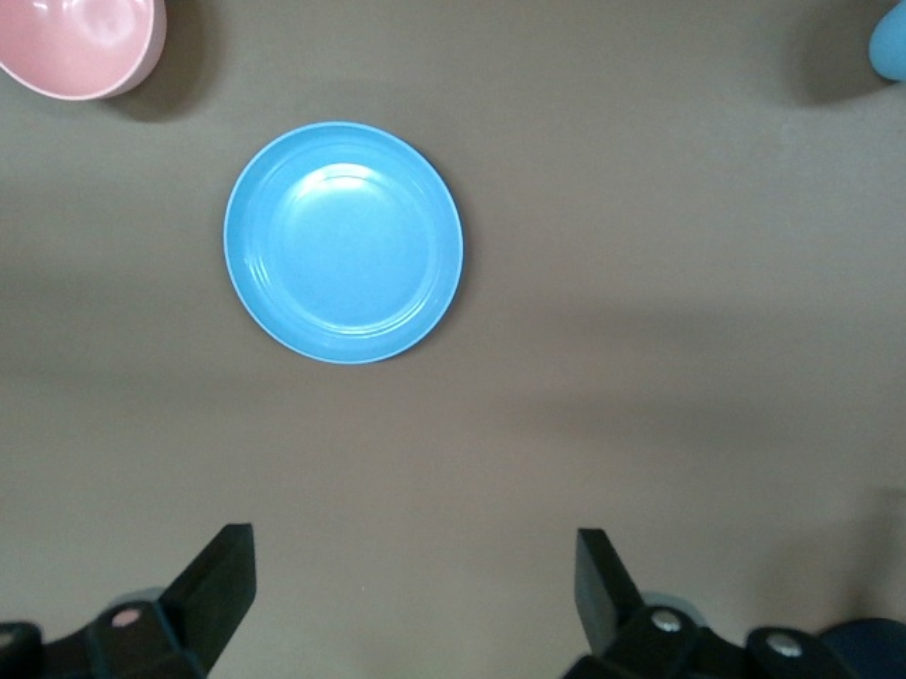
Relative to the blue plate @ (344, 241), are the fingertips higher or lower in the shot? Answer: Lower.
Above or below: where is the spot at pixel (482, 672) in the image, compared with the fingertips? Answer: Below.
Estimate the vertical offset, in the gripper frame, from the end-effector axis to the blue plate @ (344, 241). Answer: 11.0 centimeters up.
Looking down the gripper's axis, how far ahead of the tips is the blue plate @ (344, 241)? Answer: Approximately 32.4 centimeters.
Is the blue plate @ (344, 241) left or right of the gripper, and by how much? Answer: 8.3 centimeters to the left.
